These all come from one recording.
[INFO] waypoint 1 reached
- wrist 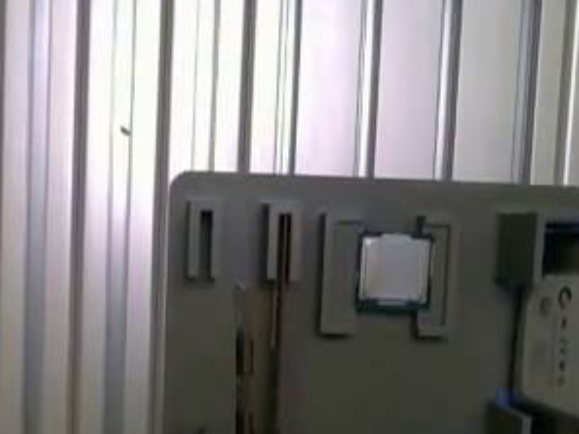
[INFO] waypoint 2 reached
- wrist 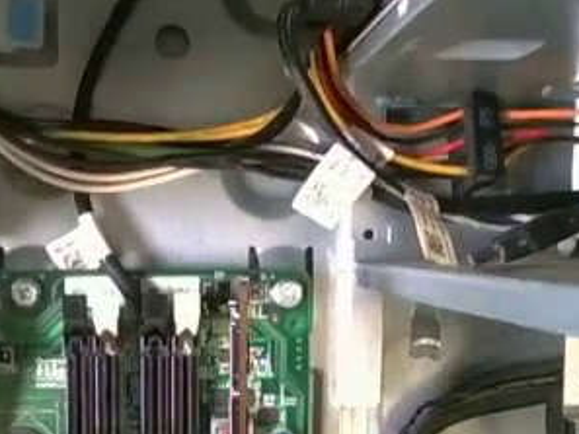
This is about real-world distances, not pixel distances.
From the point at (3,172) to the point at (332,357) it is 11 cm.
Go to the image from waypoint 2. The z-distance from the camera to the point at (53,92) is 22 cm.
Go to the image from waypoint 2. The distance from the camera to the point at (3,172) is 21 cm.
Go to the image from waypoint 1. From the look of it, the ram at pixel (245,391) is 35 cm from the camera.
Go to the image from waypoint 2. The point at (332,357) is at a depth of 23 cm.
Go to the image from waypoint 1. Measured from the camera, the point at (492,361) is 39 cm away.
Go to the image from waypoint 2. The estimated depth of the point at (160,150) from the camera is 21 cm.
